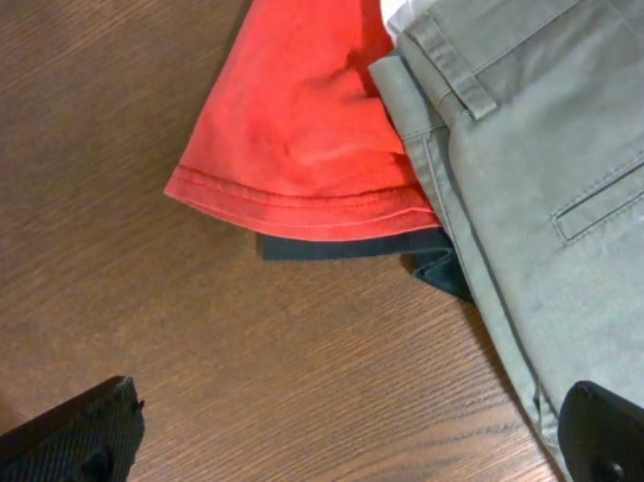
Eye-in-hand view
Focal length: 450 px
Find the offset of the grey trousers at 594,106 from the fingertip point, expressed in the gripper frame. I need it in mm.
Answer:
100 millimetres right, 43 millimetres up, 120 millimetres forward
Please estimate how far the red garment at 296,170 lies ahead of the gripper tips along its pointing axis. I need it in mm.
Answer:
140 millimetres
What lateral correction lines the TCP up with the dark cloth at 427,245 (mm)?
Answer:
35 millimetres right
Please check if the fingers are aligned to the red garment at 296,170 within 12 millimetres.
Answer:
No
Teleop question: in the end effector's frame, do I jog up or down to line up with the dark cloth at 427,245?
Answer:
Down
